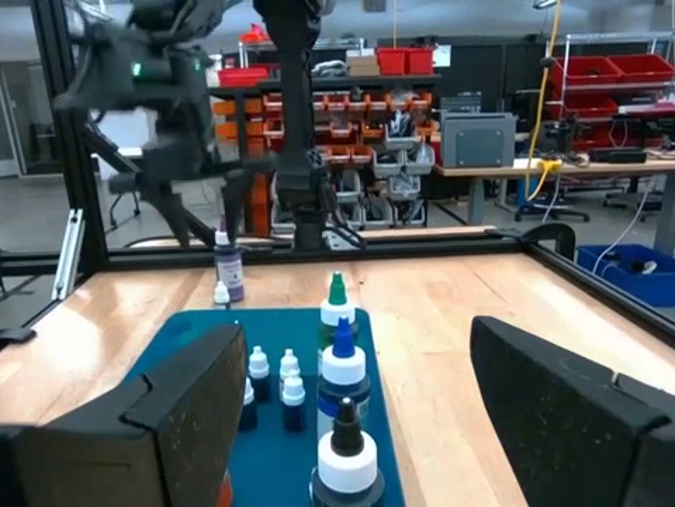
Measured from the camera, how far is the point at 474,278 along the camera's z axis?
694 millimetres

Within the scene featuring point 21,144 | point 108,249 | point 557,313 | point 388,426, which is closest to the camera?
point 388,426

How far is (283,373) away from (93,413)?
0.32 meters

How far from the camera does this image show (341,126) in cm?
222.5

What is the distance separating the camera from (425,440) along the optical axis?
358 millimetres

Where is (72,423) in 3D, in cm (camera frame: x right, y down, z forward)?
(-3.4, 2.2, 5.6)

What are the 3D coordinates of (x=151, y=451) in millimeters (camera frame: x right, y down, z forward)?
(-23, 25, 55)

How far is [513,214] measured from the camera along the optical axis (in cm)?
347.5

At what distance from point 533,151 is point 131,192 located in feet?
8.08

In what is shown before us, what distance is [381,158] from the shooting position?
228.5 centimetres

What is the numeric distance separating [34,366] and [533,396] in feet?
1.74

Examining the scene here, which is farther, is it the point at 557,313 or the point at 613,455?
the point at 557,313

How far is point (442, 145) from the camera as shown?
2231mm

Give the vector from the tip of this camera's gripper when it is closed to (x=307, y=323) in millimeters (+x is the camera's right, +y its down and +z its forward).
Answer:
(-34, 45, 313)

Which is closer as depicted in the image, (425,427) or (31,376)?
(425,427)

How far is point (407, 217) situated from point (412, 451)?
6.813 feet

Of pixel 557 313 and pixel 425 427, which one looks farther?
pixel 557 313

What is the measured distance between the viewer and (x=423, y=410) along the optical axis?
15.52 inches

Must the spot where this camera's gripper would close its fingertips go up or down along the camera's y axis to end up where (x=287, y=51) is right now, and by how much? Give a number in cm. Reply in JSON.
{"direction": "up", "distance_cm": 31.4}

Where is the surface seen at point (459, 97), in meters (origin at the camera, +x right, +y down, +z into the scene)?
(0.924, -1.187, 3.521)

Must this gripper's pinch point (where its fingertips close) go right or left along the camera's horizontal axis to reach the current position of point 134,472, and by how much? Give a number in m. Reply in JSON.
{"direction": "left", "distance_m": 0.029}

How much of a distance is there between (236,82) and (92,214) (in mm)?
1922

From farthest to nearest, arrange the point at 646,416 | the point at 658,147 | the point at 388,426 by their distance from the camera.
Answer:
the point at 658,147 → the point at 388,426 → the point at 646,416

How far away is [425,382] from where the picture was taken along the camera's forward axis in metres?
0.43

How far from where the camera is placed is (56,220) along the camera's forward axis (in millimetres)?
3300

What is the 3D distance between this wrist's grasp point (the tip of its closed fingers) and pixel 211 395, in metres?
0.04

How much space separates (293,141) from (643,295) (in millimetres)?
2472
